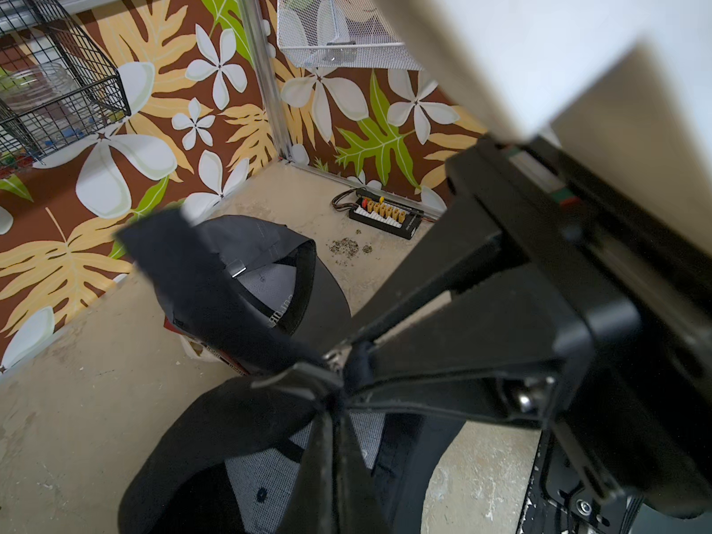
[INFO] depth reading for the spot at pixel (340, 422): 8.8 cm.
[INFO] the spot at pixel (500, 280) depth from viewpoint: 7.6 cm.
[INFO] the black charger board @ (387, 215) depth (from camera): 60.9 cm.
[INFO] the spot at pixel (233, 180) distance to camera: 75.2 cm.
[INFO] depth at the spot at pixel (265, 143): 80.0 cm.
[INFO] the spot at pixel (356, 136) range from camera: 69.8 cm.
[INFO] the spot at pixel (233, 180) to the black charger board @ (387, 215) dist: 42.3 cm.
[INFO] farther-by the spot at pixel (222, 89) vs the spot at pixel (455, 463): 27.2 cm.
